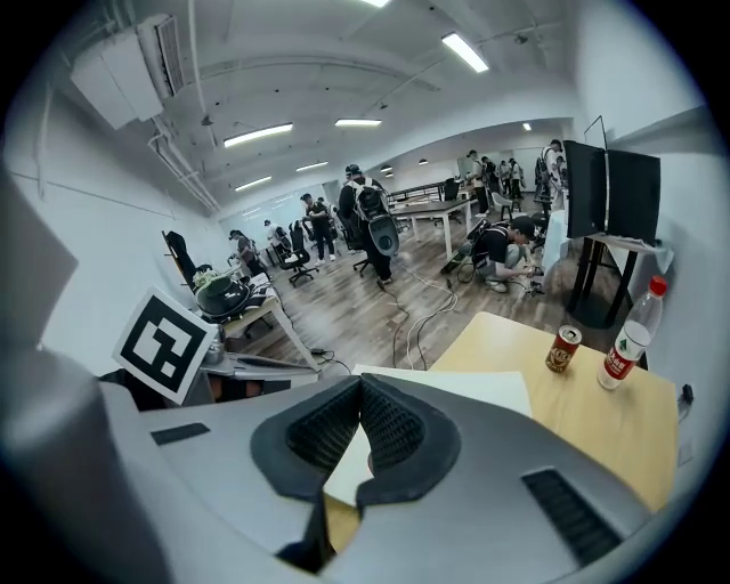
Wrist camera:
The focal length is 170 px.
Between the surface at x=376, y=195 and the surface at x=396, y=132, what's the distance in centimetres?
The distance is about 405 centimetres.

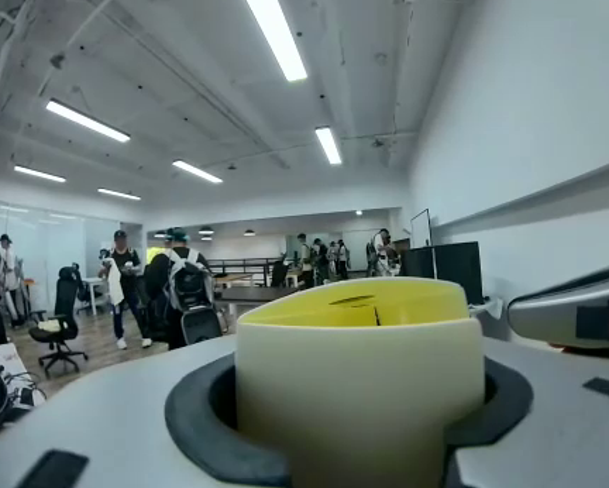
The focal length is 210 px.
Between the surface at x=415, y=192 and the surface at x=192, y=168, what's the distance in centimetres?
The distance is about 426 centimetres.

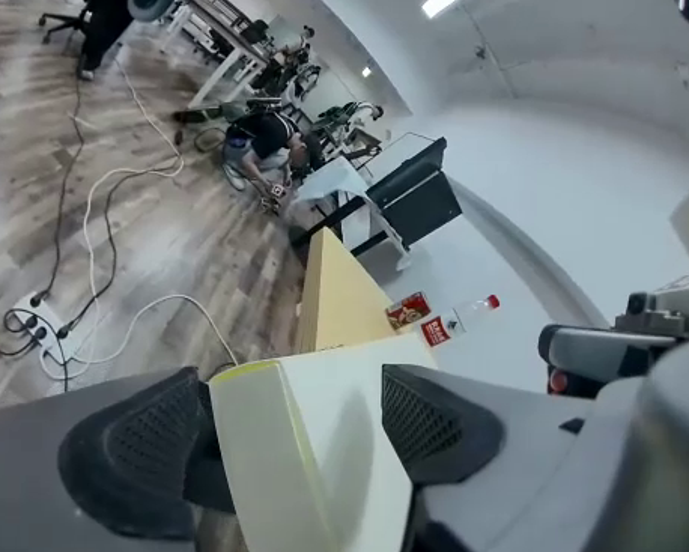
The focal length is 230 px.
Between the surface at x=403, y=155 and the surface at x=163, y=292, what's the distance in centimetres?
The distance is about 301 centimetres.

